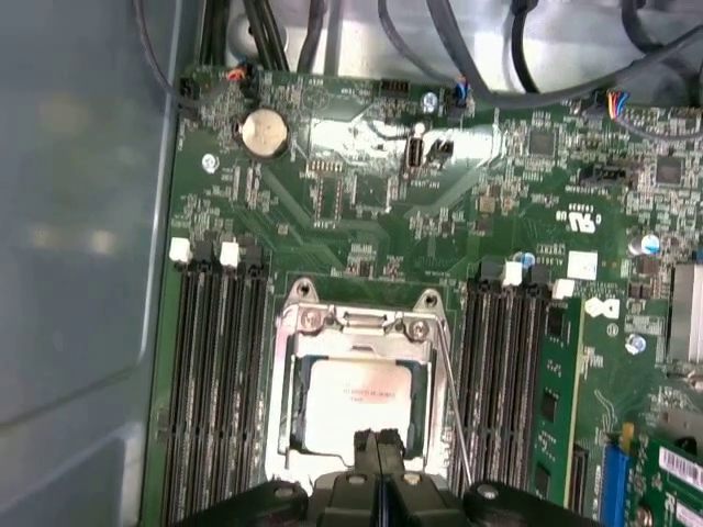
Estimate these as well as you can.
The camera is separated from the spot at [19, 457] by 11.7 cm.
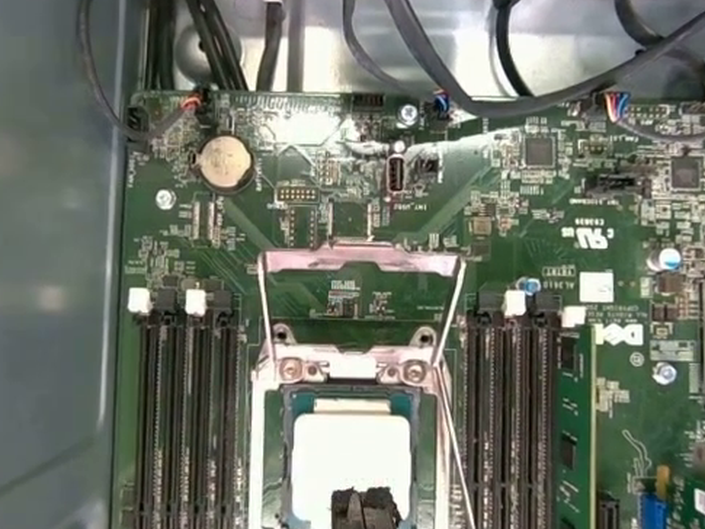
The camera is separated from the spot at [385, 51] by 24.6 cm.
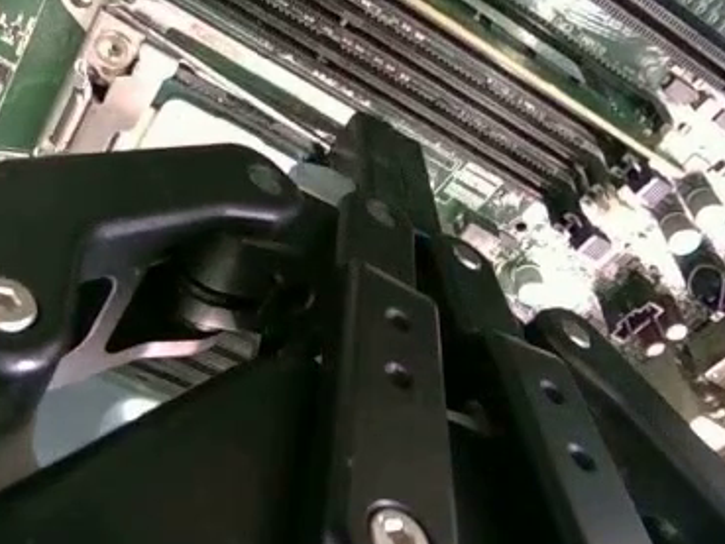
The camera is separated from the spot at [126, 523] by 6.2 cm.
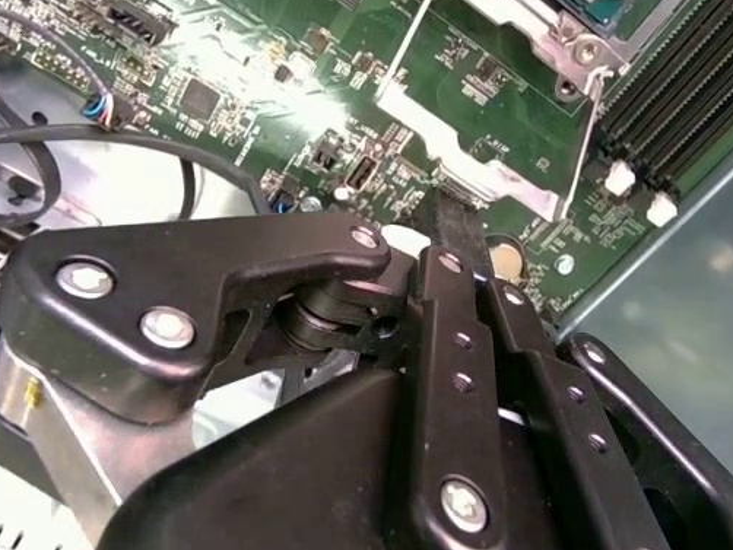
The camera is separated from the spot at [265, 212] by 19.4 cm.
